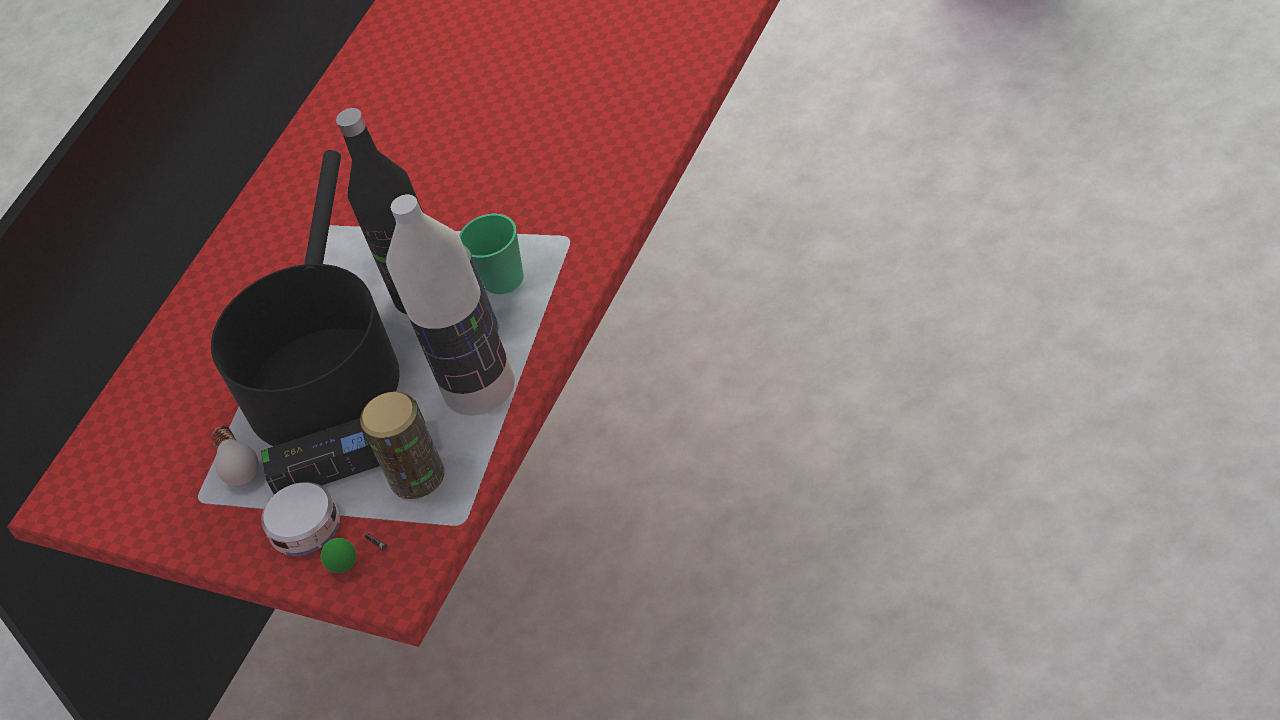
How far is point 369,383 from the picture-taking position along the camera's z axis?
275.9 cm

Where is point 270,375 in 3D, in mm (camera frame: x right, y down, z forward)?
(-451, 19, 2878)

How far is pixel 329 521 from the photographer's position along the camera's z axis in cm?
267.3

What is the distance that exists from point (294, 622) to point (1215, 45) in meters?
1.786

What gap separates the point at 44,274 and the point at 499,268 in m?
0.588

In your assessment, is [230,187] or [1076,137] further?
[1076,137]

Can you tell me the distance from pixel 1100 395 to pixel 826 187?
0.651m

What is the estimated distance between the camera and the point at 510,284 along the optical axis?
9.445ft

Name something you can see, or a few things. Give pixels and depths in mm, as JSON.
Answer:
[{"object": "bulb", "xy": [233, 458], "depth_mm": 2740}]

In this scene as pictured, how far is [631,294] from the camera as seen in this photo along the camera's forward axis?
3.848 meters

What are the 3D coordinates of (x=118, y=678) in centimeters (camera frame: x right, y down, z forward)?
(-71.9, 43.9, 324.9)

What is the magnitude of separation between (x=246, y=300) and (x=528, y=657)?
2.725ft

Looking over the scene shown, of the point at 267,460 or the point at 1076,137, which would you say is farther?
the point at 1076,137

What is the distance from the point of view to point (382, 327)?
9.151 ft

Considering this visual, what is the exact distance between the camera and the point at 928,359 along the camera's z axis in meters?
3.620

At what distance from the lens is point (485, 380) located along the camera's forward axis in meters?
2.731

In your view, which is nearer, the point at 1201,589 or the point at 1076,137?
the point at 1201,589

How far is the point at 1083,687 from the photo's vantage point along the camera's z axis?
3183 millimetres
